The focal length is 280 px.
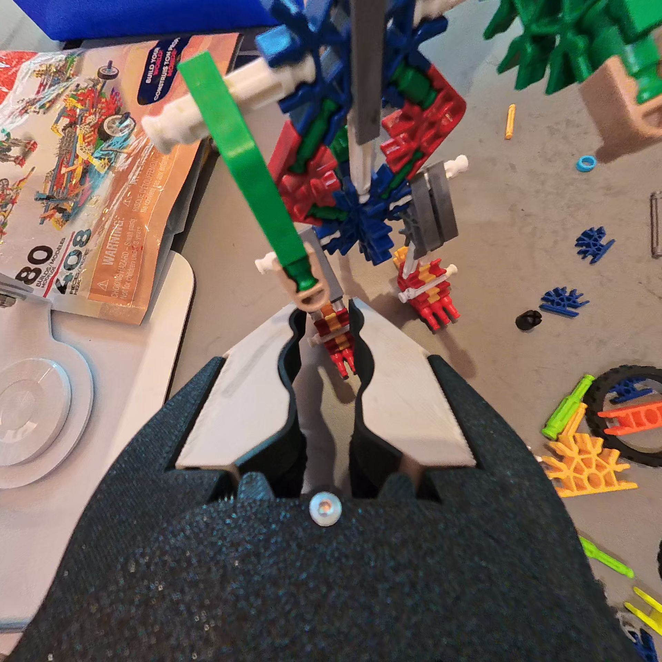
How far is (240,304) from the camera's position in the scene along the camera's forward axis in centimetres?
17.7

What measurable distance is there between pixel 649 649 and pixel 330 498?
164 millimetres

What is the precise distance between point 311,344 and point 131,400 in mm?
114

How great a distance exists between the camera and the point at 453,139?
0.188 m

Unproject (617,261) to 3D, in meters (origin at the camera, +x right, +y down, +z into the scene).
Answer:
(0.158, -0.038, 0.153)

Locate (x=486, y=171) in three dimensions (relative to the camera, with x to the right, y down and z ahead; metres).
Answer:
(0.100, -0.102, 0.178)

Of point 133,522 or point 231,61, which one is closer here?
point 133,522

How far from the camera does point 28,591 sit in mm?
144

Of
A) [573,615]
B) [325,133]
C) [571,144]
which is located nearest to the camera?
[573,615]

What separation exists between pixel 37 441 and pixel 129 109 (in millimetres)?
248

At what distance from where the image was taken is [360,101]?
60mm

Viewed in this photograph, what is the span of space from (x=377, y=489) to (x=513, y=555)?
10.2 centimetres

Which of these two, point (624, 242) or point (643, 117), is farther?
point (624, 242)

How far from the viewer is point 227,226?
0.636 feet

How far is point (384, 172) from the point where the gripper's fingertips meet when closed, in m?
0.075

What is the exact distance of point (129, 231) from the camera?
7.15 inches

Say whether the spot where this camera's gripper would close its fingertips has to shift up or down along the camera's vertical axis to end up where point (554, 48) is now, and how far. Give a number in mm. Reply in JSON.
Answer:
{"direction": "up", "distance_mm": 42}

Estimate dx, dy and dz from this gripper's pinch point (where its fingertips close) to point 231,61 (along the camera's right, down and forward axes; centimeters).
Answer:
(-7.4, -18.5, 5.5)

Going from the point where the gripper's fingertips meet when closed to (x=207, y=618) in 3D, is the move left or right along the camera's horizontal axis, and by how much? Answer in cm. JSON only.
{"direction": "left", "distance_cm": 1.8}

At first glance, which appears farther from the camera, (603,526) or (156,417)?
(603,526)

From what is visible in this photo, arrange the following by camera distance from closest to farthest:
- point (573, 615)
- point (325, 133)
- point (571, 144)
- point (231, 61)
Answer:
point (573, 615)
point (325, 133)
point (571, 144)
point (231, 61)

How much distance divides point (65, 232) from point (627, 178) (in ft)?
1.224

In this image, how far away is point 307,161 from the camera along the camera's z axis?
0.073m

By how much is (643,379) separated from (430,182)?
141 mm

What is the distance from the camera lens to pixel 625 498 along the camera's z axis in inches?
4.91

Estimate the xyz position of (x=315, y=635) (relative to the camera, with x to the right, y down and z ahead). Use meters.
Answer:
(-0.002, 0.042, 0.038)

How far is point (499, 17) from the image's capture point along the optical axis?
0.205ft
